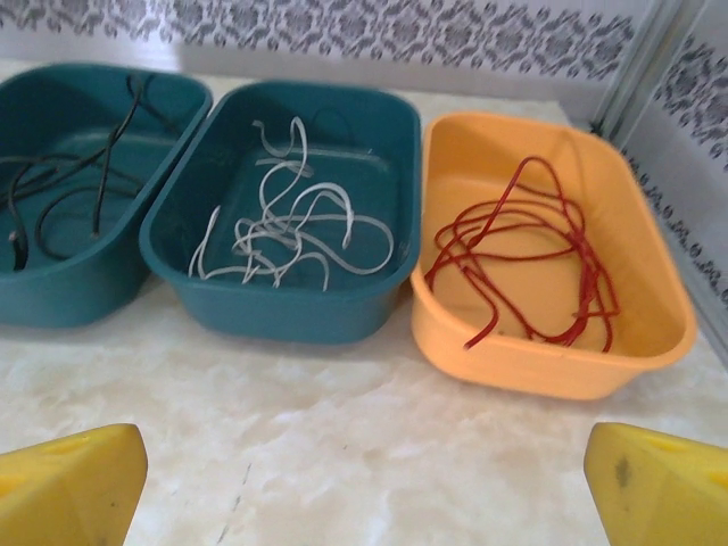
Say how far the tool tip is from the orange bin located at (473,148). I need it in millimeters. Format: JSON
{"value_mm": 358}
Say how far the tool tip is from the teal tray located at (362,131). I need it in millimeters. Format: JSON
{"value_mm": 362}
